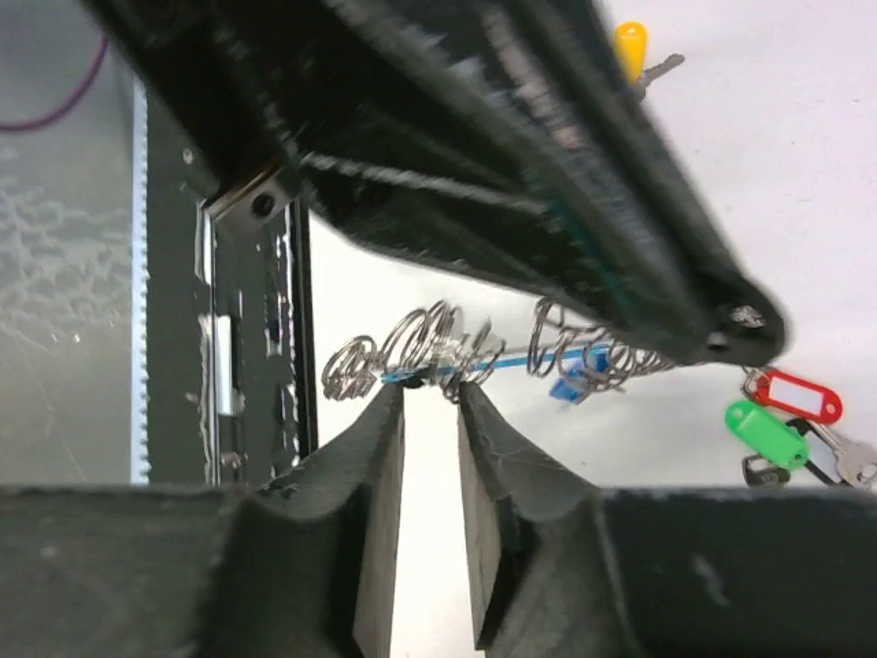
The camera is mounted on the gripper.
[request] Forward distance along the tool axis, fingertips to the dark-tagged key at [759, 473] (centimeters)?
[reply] approximately 4.9 centimeters
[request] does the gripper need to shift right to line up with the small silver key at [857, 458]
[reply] yes
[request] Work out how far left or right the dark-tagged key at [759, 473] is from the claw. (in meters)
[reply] 0.190 meters to the right
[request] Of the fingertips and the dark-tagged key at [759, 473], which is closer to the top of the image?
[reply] the fingertips
